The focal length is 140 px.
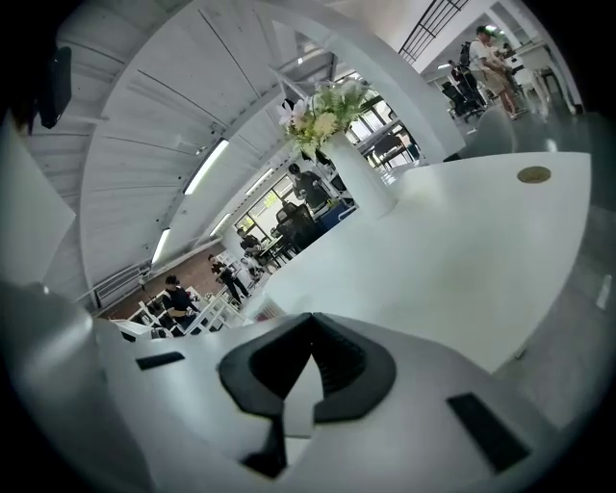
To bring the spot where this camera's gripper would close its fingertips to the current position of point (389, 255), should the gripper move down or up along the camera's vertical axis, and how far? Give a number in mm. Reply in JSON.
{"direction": "up", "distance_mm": 33}

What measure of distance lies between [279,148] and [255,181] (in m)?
1.179

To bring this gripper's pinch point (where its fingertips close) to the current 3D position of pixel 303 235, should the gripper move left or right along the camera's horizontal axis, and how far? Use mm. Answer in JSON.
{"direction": "left", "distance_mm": 126}

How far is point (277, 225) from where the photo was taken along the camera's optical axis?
6.309ft

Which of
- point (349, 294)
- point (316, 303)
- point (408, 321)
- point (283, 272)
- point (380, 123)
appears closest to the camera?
point (408, 321)

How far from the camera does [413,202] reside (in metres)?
0.289

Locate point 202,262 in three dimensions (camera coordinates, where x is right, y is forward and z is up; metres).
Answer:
(-3.651, 4.071, -0.621)

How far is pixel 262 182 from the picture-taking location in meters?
4.036

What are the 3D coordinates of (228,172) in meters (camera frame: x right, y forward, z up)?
(-2.087, 3.055, 1.729)

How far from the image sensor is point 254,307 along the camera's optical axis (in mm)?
222

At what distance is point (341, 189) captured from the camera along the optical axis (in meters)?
2.782

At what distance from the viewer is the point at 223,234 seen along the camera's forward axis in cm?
403.1

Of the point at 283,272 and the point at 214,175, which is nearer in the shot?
the point at 283,272

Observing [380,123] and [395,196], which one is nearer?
[395,196]

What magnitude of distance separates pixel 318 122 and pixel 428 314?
38.9cm

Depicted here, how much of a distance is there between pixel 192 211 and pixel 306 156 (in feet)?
10.201

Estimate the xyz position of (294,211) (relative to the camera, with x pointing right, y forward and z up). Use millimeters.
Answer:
(-260, 1868, 422)

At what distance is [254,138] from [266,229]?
246.6 cm

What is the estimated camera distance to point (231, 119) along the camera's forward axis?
69.15 inches

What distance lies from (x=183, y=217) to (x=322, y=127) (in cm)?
414.6

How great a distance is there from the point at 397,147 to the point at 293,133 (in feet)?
7.854

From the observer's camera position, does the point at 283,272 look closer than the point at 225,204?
Yes

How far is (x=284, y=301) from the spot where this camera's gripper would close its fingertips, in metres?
0.269

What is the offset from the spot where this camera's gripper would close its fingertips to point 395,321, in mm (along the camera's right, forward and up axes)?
(90, 21, -27)

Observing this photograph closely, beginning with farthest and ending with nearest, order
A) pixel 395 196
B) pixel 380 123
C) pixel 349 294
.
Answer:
pixel 380 123, pixel 395 196, pixel 349 294

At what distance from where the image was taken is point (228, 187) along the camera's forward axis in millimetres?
3588

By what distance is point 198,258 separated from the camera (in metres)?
4.022
